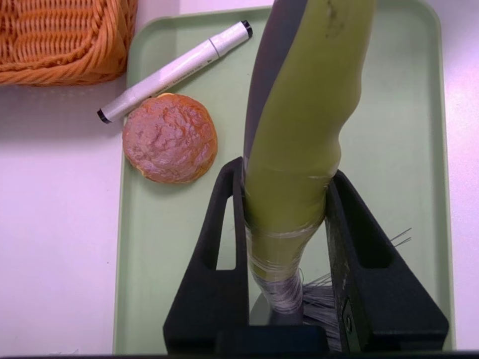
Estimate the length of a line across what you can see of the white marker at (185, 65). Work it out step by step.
Real span ~ 15.0 cm
Endpoints: (100, 118), (250, 26)
Span in pixels = sqrt((250 - 100)**2 + (118 - 26)**2) = 176 px
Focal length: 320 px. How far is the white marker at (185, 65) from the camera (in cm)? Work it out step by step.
Depth = focal length * real span / span in pixels = 320 * 15.0 / 176 = 27.3 cm
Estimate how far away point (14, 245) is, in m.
0.314
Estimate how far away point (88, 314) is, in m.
0.292
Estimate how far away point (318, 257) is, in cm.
25.7
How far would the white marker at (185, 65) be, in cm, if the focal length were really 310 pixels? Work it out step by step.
Depth = focal length * real span / span in pixels = 310 * 15.0 / 176 = 26.4 cm
